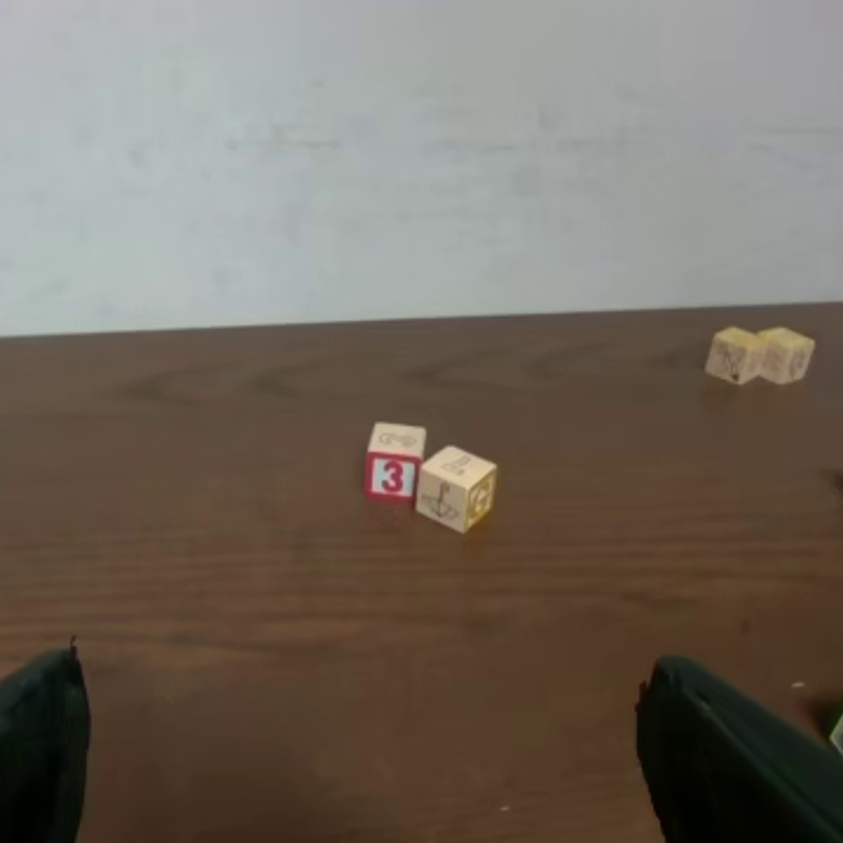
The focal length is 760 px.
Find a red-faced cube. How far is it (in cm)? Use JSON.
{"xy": [394, 453], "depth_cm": 40.4}
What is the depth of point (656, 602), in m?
0.357
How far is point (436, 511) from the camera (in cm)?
40.0
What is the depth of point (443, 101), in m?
0.560
